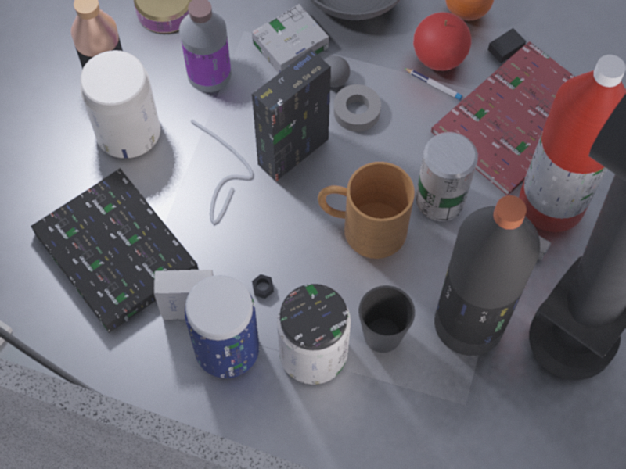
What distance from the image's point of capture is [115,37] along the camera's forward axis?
4.601 feet

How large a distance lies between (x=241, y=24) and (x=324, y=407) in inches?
22.76

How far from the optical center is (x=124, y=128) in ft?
4.562

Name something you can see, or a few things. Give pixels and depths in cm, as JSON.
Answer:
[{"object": "box", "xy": [289, 37], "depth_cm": 151.4}, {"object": "bottle", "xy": [567, 146], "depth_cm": 123.8}]

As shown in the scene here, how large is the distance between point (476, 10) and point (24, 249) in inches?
27.43

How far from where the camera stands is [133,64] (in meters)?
1.369

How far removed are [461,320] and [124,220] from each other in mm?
450

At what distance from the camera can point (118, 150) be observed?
1438 millimetres

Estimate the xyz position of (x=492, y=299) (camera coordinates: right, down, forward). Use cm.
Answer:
(19.4, 7.1, 117.9)

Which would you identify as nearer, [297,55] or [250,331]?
[250,331]

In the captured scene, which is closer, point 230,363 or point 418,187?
point 230,363

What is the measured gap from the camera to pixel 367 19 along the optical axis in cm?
156.4

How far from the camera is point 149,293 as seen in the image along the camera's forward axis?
134.9 cm

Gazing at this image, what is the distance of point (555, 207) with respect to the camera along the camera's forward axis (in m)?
1.358

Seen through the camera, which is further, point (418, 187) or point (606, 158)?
point (418, 187)

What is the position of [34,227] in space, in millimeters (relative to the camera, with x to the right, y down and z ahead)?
(-355, -8, 1388)

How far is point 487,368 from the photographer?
52.56 inches

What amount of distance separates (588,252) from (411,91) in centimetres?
54.3
